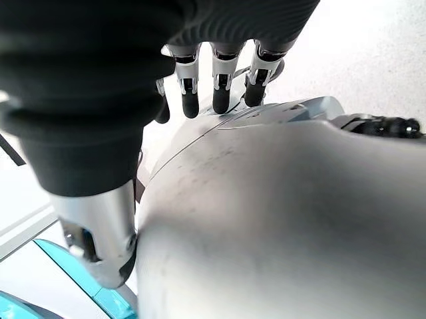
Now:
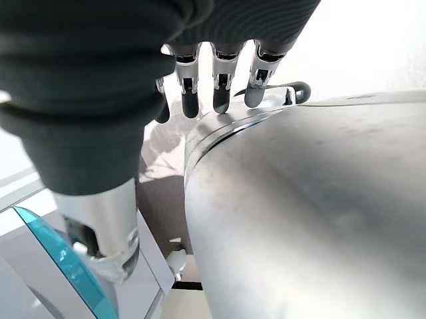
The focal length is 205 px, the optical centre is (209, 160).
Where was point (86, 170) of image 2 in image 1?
on the gripper
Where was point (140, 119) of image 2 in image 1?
on the gripper
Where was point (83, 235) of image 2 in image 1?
on the gripper
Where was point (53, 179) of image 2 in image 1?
on the gripper
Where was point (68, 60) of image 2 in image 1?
on the gripper
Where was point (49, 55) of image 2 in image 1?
on the gripper
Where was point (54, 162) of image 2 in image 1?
on the gripper
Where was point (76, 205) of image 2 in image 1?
on the gripper
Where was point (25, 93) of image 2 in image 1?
on the gripper
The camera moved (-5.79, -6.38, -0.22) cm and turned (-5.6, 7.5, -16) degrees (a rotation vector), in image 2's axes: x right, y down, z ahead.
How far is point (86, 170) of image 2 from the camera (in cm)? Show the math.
In image 1: it moves with the camera, so can't triangulate
Depth by eye ≈ 5.1 cm
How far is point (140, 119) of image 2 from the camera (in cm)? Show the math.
In image 1: it moves with the camera, so can't triangulate
Depth by eye ≈ 5.2 cm
